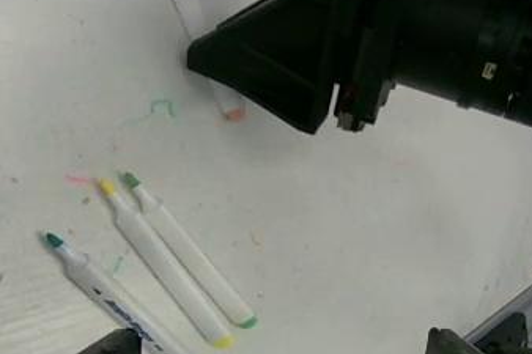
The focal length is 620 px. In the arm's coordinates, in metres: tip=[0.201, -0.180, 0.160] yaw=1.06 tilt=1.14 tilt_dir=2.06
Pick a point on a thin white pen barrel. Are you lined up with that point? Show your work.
Thin white pen barrel: at (180, 243)
Spot straight below the gripper: (6, 299)
Error right in the picture ≈ 0.086 m
Error up in the picture ≈ 0.024 m
Picture right, in the arm's axes = (cos(yaw), sin(yaw)) = (cos(1.06), sin(1.06)) = (0.489, 0.872)
Picture up, in the arm's axes = (-sin(yaw), cos(yaw)) = (-0.872, 0.489)
Move = error right · picture right + error up · picture up = 0.086 · (0.489, 0.872) + 0.024 · (-0.872, 0.489) = (0.021, 0.087) m
Target = tip + move = (0.201, -0.180) + (0.021, 0.087) = (0.222, -0.093) m
Distance to move = √(0.021² + 0.087²) = 0.089 m
Lined up (within 0.02 m)? 0.089 ≥ 0.02, so no
